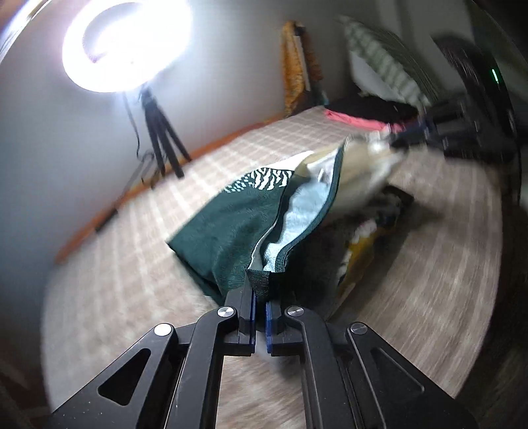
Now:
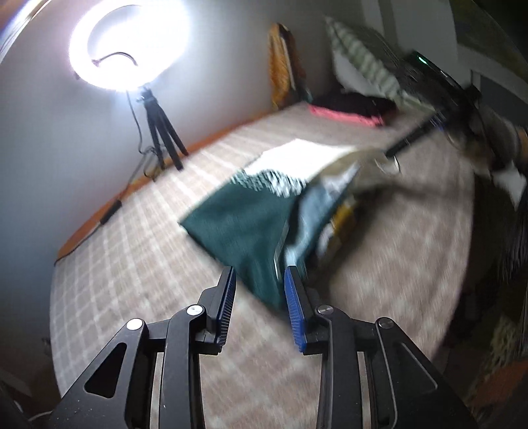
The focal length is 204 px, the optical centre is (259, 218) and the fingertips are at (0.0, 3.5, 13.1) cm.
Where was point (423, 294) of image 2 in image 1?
[443, 351]
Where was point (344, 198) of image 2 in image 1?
[362, 222]
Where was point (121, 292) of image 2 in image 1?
[106, 315]
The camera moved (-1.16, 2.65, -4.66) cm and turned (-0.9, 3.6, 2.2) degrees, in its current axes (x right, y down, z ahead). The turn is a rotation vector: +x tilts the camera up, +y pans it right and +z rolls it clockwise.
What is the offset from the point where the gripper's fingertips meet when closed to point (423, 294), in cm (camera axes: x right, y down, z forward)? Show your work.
In image 1: (443, 351)
Lens distortion: too large to triangulate
Depth: about 14.1 cm
Right of the camera: about 16.1 cm
Down from the camera: about 7.5 cm
From the fingertips = (right, down, depth) - fingertips = (16.1, 7.5, 14.1) - (0.0, 3.5, 13.1) = (16.1, 4.0, 1.0) cm
Would closing now pinch that exact spot? no
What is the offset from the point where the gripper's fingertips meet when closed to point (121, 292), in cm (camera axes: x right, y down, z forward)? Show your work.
In image 1: (106, 315)
Lens distortion: too large to triangulate
Depth: about 21.6 cm
Right of the camera: about -18.7 cm
Down from the camera: about 10.1 cm
From the fingertips = (right, down, depth) - fingertips = (-18.7, 10.1, 21.6) - (0.0, 3.5, 13.1) = (-18.7, 6.6, 8.5) cm
Would closing now pinch that exact spot? no
